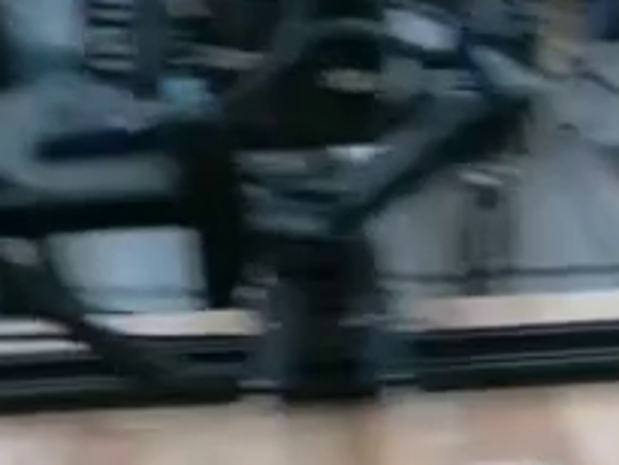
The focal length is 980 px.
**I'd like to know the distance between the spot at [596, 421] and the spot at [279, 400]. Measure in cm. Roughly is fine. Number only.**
26

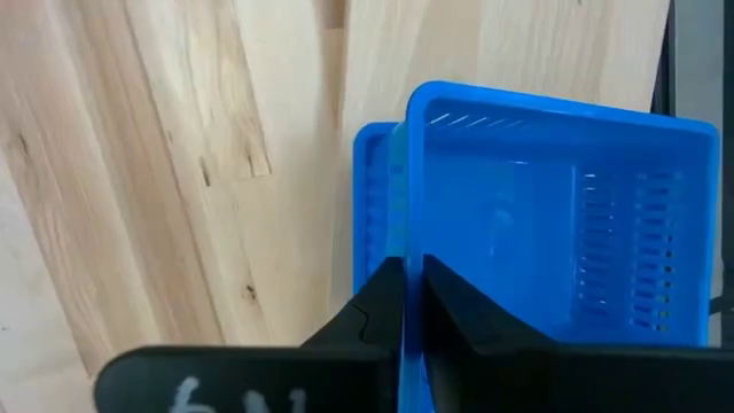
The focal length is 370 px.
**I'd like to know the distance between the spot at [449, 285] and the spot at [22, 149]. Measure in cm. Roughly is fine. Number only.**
24

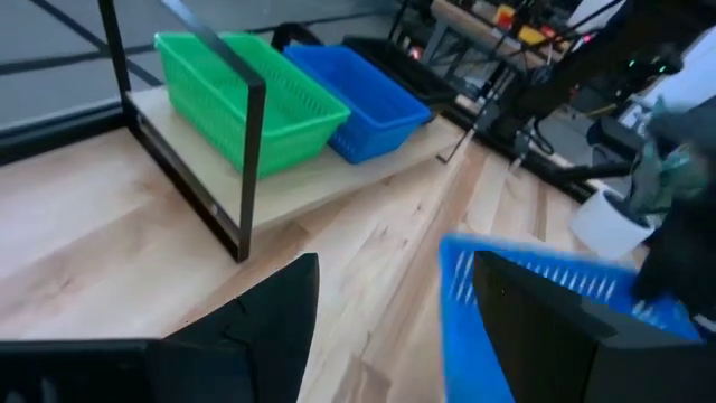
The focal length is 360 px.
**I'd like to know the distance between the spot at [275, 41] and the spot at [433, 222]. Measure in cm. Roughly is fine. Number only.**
45

